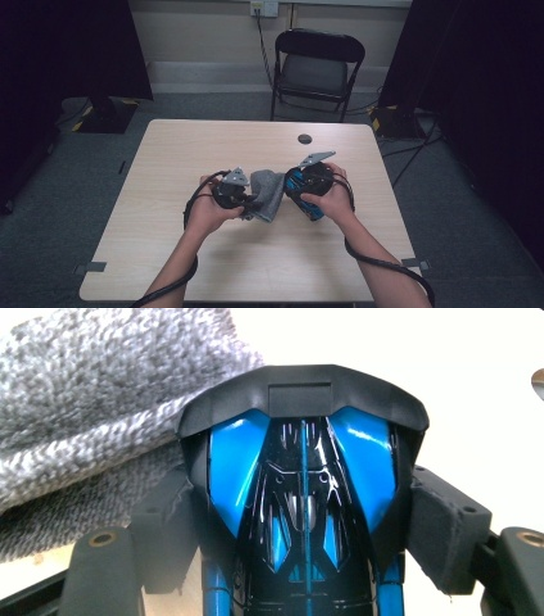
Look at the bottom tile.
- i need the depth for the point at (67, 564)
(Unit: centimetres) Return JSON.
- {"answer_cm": 16.1}
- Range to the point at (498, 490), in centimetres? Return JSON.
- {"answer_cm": 18.1}
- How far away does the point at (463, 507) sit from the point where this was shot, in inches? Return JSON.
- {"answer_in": 2.6}
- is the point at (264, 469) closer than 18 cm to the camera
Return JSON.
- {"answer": true}
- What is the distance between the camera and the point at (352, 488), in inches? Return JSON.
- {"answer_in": 3.0}
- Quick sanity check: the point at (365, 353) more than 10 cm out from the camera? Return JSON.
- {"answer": true}
